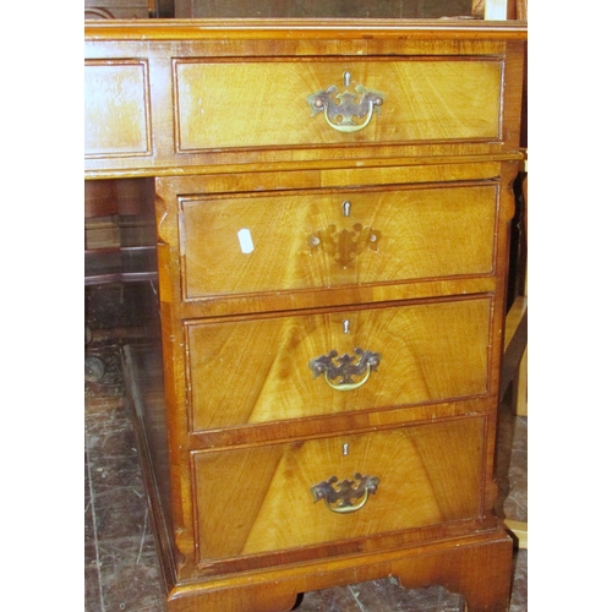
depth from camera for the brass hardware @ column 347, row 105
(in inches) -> Somewhere near 57.1 in.
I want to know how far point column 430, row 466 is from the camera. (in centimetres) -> Depth: 162.9 cm.
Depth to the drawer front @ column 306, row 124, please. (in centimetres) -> The camera is 144.8 cm from the drawer front @ column 306, row 124.
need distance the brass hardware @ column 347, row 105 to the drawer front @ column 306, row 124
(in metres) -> My estimate is 0.051 m.
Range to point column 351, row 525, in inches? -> The camera is 63.8 in from point column 351, row 525.
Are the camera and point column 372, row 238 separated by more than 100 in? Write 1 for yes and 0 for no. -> 0
